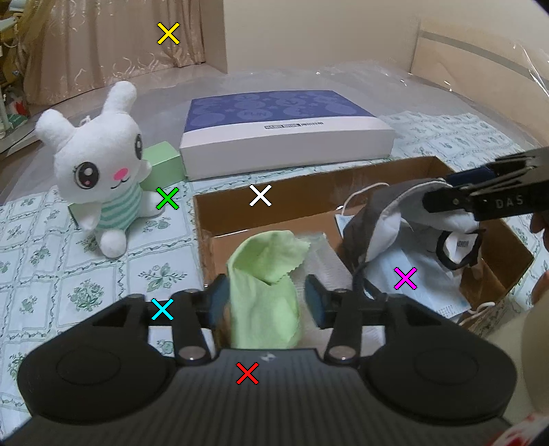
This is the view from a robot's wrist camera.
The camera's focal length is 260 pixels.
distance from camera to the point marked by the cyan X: 84mm.
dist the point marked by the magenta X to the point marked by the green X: 322mm.
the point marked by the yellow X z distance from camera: 1295mm.
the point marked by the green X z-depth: 351mm.
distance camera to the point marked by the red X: 52mm.
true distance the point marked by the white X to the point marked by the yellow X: 1715mm.
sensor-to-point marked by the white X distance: 270mm.
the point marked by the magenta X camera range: 226mm.
